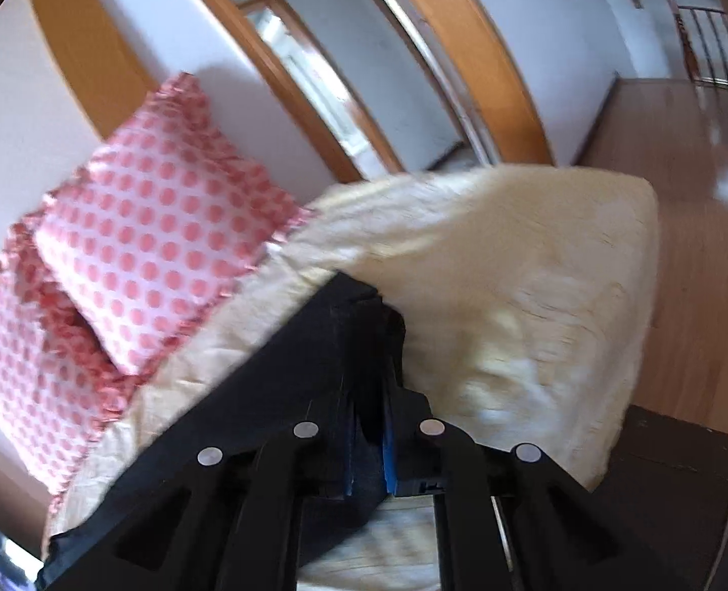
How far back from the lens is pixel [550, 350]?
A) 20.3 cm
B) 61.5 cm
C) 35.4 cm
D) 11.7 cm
D) 11.7 cm
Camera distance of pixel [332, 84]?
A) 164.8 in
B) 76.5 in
B) 76.5 in
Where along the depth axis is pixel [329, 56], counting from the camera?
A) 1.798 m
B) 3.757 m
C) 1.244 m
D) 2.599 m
A) 1.798 m
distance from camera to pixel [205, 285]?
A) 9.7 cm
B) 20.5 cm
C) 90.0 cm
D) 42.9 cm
D) 42.9 cm
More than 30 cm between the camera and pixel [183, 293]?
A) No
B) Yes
B) Yes
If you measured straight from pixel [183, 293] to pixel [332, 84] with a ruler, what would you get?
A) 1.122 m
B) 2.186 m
B) 2.186 m
